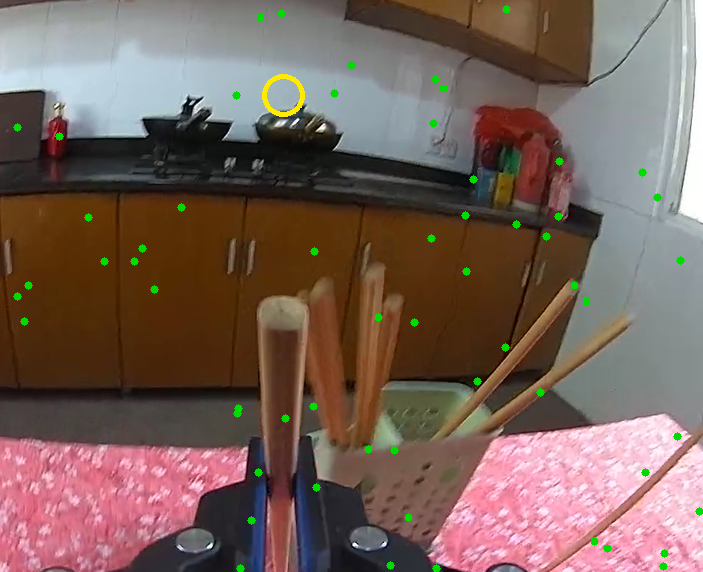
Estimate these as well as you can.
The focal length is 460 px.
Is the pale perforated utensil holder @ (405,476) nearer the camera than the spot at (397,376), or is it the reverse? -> the pale perforated utensil holder @ (405,476)
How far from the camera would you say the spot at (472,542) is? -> about 1.2 feet
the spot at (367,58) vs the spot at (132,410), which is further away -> the spot at (367,58)
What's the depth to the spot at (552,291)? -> about 6.2 feet
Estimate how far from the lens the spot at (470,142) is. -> about 7.0 feet
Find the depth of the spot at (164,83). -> about 5.1 feet
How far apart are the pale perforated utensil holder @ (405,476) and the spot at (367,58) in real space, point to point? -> about 6.3 feet
